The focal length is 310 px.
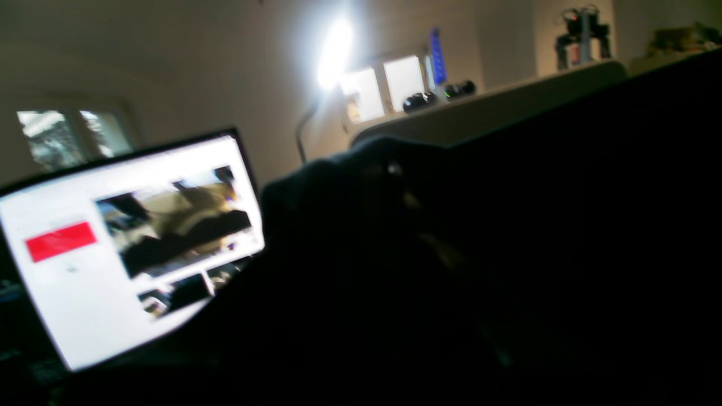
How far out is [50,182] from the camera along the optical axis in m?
0.503

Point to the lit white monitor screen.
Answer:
(132, 236)
